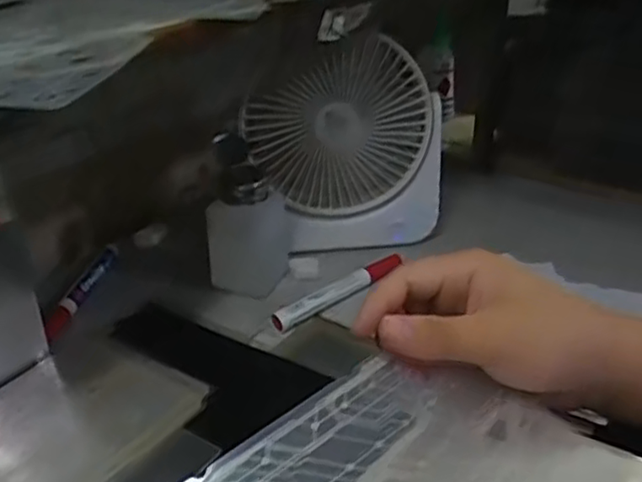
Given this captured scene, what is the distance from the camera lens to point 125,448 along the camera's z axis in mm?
409

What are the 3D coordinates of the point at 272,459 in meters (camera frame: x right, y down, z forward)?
(-0.021, 0.094, 0.289)

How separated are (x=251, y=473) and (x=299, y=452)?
0.078 ft

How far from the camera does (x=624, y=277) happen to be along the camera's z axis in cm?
70.7

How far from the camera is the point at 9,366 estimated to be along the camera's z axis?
18.44 inches

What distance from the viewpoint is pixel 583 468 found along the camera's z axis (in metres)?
0.32

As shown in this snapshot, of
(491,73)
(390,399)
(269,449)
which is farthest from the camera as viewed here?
(491,73)

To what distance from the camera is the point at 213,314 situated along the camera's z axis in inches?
21.98

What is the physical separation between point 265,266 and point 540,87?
45.3 cm

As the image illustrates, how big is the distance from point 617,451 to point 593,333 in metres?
0.06

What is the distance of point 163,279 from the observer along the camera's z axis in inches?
23.93

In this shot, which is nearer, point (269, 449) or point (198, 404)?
point (269, 449)

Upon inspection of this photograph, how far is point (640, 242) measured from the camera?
0.70 meters

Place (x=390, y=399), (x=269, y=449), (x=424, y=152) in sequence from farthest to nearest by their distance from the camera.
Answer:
1. (x=424, y=152)
2. (x=390, y=399)
3. (x=269, y=449)

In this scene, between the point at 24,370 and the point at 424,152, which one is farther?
the point at 424,152

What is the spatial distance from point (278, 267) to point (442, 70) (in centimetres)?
47.2

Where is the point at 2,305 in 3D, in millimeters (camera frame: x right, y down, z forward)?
(-217, 44, 459)

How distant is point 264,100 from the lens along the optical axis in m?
0.57

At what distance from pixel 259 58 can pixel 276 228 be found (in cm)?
18.7

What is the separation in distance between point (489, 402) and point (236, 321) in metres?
0.27

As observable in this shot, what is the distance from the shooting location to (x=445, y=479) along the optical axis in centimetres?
30.0

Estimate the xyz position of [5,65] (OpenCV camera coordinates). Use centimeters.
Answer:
(-12.6, -7.0, 27.0)

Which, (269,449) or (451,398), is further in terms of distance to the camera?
(451,398)
